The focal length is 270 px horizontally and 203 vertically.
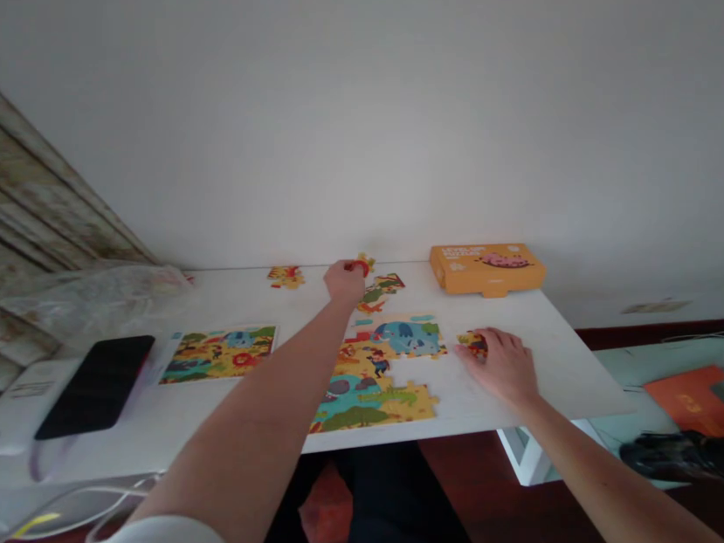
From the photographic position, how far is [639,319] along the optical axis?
40.46 inches

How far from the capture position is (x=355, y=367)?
1.443ft

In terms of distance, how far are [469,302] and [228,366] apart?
1.510 ft

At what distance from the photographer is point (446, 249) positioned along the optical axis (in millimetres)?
608

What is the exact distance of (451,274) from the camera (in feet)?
1.795

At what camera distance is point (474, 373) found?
0.402 metres

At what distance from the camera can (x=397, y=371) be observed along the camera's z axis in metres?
0.432

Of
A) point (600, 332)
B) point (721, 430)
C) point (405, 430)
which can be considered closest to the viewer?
point (405, 430)

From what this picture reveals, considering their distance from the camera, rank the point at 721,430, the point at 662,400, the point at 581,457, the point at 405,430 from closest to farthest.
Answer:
the point at 581,457 → the point at 405,430 → the point at 721,430 → the point at 662,400

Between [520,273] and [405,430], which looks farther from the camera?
[520,273]

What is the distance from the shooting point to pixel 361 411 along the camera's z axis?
384mm

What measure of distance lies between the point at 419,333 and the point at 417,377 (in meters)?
0.101

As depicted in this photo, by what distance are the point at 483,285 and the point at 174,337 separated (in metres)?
0.599

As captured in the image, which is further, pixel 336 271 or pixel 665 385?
pixel 665 385

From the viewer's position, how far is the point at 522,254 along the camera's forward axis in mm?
581

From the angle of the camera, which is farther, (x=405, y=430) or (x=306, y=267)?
(x=306, y=267)

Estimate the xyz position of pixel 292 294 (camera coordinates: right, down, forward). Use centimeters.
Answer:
(-14.0, 6.5, 58.7)

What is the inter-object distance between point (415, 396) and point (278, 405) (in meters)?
0.234

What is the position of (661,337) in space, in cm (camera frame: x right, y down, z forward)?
(142.0, 41.5, 110.7)

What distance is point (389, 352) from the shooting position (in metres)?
0.461

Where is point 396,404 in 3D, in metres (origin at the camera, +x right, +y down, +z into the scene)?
(0.052, 0.262, 0.388)

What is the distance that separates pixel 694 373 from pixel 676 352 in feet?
0.777

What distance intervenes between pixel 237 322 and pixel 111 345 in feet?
0.564
